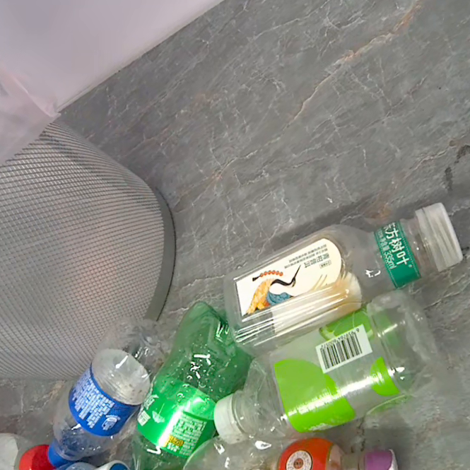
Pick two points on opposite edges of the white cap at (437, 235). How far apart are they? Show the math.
True span ≈ 3.9 cm
Edges: (427, 206), (449, 266)
Span in the image = √((449 - 427)² + (266 - 206)²) = 64 px
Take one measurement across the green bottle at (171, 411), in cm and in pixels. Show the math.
True span ≈ 5.6 cm
Edges: (146, 400), (215, 432)
Span in the image = √((215 - 146)² + (432 - 400)²) = 76 px
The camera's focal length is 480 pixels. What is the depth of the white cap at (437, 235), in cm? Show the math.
Distance = focal length · true span / span in the image = 480 · 3.9 / 64 = 29.2 cm
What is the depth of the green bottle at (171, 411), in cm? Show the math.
Distance = focal length · true span / span in the image = 480 · 5.6 / 76 = 35.4 cm
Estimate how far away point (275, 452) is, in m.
0.331
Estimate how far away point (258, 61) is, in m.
0.480
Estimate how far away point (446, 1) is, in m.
0.386
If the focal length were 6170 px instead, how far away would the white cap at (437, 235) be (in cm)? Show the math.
Distance = focal length · true span / span in the image = 6170 · 3.9 / 64 = 376.0 cm
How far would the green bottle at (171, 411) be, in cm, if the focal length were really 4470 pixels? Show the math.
Distance = focal length · true span / span in the image = 4470 · 5.6 / 76 = 329.4 cm
